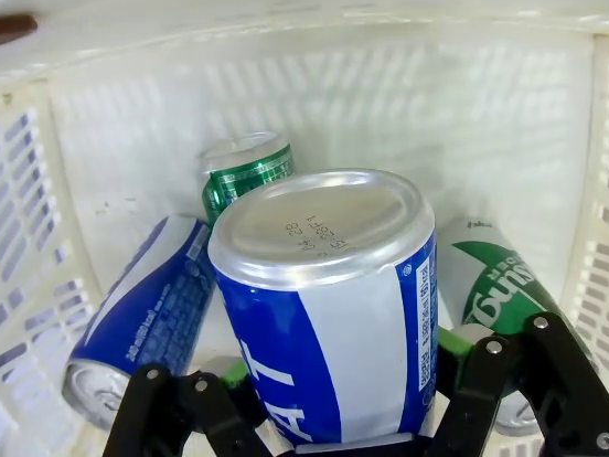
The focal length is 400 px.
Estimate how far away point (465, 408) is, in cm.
8.0
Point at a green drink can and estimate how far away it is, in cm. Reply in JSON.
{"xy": [237, 165], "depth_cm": 18.7}
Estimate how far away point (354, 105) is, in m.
0.22
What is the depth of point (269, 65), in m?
0.21
